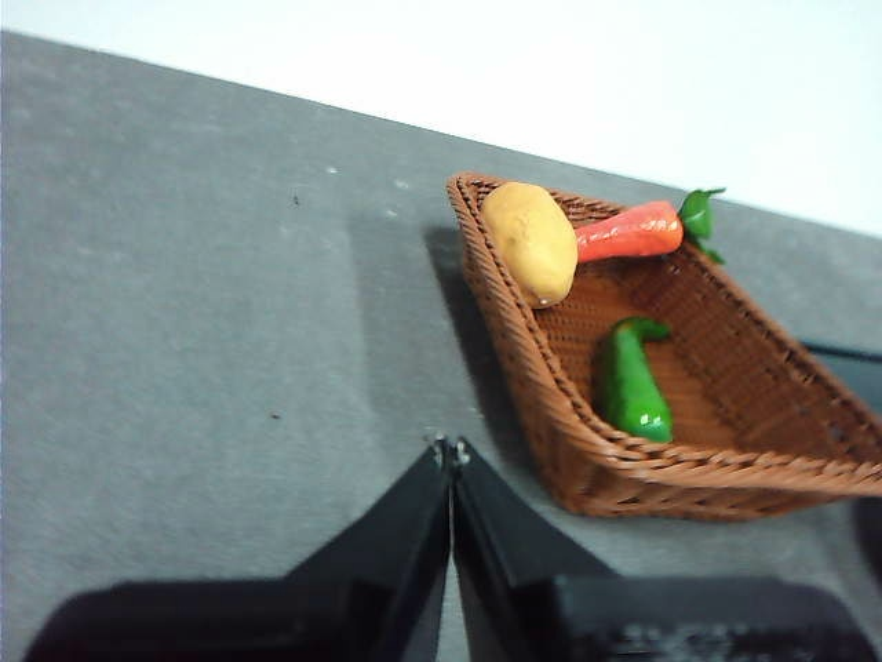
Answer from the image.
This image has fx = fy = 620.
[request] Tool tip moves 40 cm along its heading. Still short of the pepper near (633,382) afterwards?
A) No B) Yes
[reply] A)
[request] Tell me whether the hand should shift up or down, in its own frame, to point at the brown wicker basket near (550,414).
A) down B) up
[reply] A)
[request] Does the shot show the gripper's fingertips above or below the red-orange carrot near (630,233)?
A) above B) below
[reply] B)
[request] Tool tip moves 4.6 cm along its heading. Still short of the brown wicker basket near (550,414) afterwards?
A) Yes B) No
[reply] A)
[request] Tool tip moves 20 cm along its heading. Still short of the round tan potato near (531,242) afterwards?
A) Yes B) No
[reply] A)
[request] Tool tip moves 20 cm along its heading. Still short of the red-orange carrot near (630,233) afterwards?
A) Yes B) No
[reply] A)
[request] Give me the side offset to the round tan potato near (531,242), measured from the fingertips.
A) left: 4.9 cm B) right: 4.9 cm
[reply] B)
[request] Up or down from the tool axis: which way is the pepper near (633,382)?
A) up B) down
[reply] B)
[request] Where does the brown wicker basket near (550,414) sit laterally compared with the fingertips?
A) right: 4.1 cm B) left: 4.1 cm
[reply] A)
